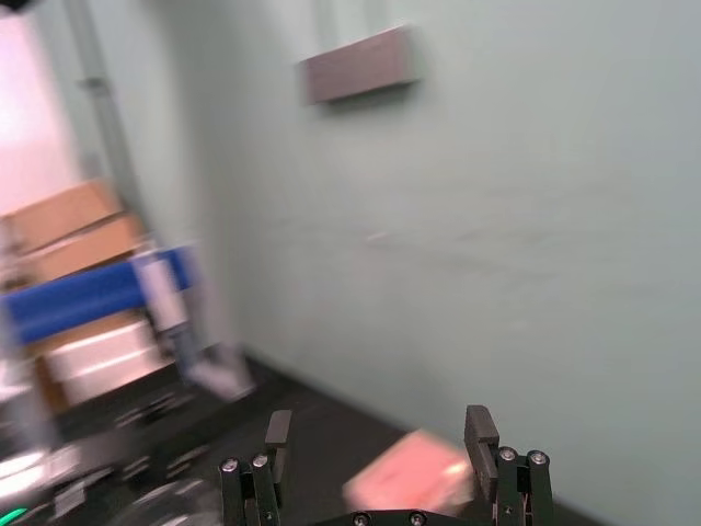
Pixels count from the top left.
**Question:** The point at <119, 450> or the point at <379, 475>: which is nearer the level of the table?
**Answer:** The point at <379, 475>

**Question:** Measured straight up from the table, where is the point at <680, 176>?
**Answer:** Approximately 31.5 centimetres

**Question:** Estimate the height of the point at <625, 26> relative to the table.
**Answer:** Approximately 50.1 centimetres

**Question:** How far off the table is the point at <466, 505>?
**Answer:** Approximately 0.0 centimetres

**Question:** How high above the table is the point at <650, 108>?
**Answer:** Approximately 40.1 centimetres

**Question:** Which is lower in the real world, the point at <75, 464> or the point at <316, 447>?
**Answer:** The point at <316, 447>

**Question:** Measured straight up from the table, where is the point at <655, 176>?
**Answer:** Approximately 31.6 centimetres

